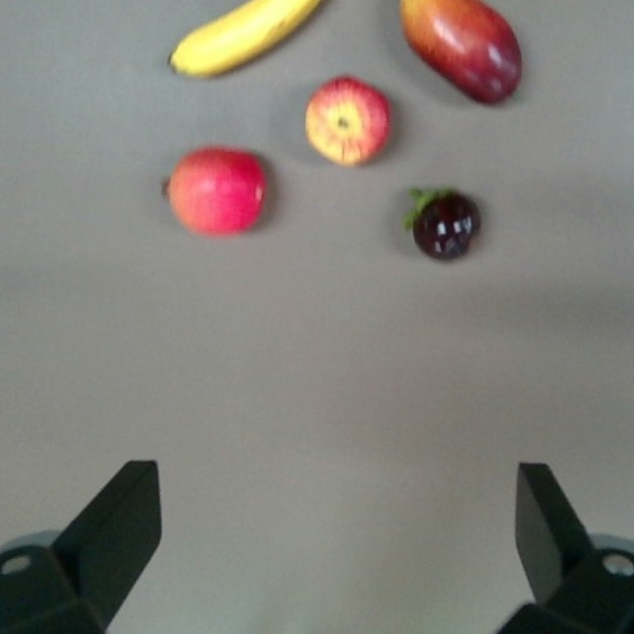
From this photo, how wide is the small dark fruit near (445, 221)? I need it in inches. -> About 2.5 inches, judging by the image.
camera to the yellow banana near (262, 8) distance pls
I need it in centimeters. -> 48.6 centimeters, roughly.
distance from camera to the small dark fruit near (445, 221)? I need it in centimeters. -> Depth: 50.2 centimeters.
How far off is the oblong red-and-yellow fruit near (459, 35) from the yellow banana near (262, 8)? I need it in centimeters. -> Somewhere around 16.0 centimeters.
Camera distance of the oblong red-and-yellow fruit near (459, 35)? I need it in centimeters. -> Depth: 46.4 centimeters.
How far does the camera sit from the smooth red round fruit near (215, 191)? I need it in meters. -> Maybe 0.489 meters.
